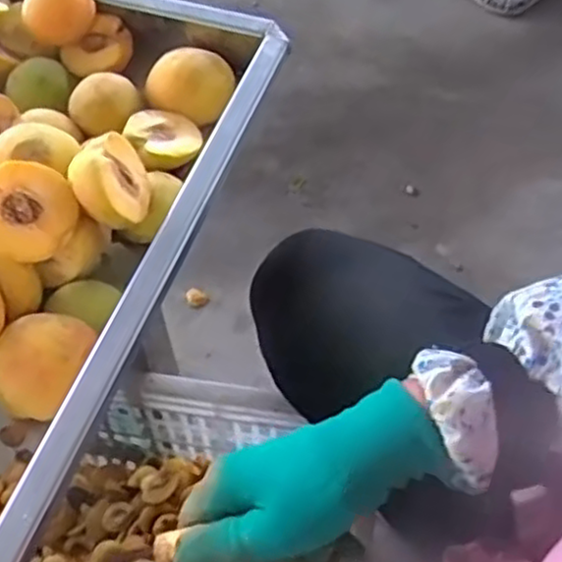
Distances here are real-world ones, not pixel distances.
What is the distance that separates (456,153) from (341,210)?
217mm

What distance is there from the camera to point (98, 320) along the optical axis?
1.585ft

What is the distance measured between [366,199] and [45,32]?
569 mm

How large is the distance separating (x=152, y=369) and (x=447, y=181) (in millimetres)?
624

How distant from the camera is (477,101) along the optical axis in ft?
4.001

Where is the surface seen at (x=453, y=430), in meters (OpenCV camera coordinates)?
(0.085, 0.073, 0.369)

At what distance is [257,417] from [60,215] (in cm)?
25.7

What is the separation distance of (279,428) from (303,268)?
0.146 metres

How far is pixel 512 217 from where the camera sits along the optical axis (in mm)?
1059

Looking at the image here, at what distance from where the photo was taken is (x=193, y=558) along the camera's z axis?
371mm

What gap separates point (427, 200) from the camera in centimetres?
106.7

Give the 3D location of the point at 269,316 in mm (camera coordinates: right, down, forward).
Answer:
(-10, 29, 607)

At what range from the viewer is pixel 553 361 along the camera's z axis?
15.06 inches

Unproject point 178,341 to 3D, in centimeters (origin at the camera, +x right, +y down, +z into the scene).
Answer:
(-13.7, 7.8, 95.5)

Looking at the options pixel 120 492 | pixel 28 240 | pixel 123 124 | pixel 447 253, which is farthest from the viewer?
pixel 447 253

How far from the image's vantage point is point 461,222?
3.413ft

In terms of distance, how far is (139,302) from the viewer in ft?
1.513

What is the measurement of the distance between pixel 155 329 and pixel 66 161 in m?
0.168

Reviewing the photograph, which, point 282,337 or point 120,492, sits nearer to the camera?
point 282,337

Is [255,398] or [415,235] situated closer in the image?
[255,398]

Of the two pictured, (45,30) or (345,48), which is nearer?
(45,30)

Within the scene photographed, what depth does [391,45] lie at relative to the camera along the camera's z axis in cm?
121.2

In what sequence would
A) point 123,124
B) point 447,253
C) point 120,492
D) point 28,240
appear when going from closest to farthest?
1. point 28,240
2. point 123,124
3. point 120,492
4. point 447,253
